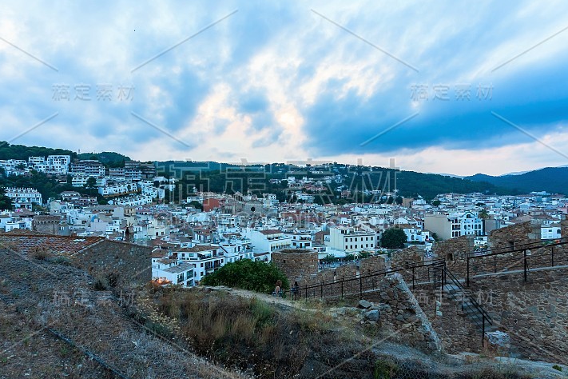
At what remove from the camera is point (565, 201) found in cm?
5933

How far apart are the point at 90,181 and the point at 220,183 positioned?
113 ft

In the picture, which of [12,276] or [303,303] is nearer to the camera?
[12,276]

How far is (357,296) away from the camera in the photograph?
31.1 feet

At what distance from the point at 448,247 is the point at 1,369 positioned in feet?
31.5

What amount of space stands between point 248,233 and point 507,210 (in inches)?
1722

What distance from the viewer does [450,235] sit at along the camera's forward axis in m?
49.8

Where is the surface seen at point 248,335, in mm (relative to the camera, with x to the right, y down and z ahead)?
(-544, 2196, 5260)

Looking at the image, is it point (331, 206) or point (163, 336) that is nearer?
point (163, 336)

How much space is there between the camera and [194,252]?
29057 millimetres

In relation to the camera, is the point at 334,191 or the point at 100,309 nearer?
the point at 100,309

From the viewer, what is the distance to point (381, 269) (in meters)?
10.2

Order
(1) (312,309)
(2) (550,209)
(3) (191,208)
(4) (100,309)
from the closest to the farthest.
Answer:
1. (4) (100,309)
2. (1) (312,309)
3. (2) (550,209)
4. (3) (191,208)

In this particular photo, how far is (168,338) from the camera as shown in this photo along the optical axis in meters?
4.93

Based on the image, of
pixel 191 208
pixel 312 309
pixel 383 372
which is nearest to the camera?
pixel 383 372

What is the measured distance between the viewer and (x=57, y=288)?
18.5 feet

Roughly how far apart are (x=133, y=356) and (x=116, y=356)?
179 millimetres

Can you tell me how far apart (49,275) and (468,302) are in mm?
7766

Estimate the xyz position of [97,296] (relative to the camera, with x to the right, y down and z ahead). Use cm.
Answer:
(-307, 175, 568)

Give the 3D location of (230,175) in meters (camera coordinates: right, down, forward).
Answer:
(-9.82, -2.51, 64.17)

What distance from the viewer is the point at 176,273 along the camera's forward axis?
21189mm

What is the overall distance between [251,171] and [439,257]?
2446 inches

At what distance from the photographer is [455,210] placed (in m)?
55.9
